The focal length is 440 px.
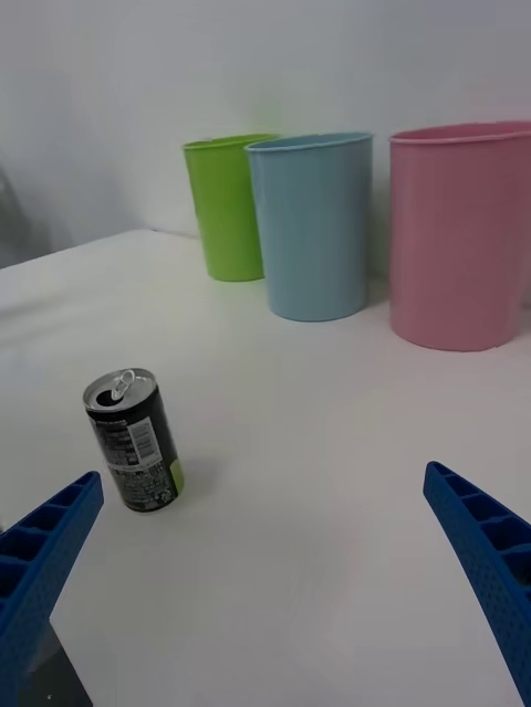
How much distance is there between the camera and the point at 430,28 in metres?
0.508

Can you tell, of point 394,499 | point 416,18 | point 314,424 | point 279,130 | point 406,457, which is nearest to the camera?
point 394,499

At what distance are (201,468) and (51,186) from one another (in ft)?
5.085

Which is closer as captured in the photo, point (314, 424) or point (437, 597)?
point (437, 597)

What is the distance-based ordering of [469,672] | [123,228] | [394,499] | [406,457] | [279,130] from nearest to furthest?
[469,672], [394,499], [406,457], [279,130], [123,228]

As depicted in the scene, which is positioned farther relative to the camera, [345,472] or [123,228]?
[123,228]

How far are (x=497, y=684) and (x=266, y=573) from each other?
0.443ft

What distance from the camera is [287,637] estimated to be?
24.6 cm

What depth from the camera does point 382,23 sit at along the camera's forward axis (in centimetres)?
54.7

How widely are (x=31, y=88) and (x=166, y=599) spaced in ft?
5.191

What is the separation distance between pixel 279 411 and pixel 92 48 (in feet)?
3.484

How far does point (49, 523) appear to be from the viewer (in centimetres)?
12.5

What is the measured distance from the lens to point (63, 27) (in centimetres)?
105.9

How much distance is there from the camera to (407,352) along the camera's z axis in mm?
500

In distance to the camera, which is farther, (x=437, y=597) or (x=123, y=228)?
(x=123, y=228)

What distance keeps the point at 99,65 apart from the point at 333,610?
48.02 inches

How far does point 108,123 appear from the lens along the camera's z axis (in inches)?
43.36

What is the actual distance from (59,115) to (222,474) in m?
1.354

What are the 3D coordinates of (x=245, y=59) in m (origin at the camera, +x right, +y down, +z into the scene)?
(-0.027, -0.501, 0.722)

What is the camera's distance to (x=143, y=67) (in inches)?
36.05

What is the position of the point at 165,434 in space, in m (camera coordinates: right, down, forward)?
(-0.071, 0.058, 0.323)

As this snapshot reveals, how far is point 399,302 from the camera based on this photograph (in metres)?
0.516

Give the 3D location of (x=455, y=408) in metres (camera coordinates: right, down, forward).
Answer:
(0.182, 0.048, 0.406)
